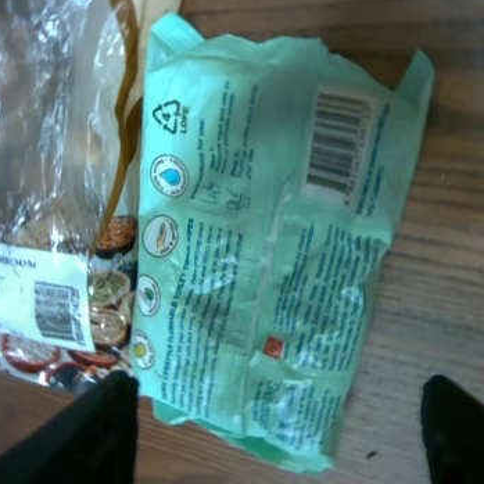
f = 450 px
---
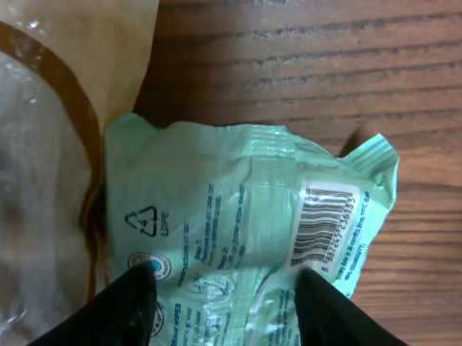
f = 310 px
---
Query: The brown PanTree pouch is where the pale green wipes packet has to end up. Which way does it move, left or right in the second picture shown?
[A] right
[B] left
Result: [B]
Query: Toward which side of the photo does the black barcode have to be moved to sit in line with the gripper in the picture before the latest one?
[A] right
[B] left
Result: [A]
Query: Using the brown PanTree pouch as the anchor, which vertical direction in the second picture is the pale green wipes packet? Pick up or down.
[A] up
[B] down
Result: [B]
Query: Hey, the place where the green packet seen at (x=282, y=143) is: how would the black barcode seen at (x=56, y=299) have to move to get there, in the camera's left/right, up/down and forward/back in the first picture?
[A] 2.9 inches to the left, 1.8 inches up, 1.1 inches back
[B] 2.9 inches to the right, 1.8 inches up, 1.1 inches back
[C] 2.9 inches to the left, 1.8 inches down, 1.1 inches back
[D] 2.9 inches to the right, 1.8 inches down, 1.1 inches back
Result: [B]
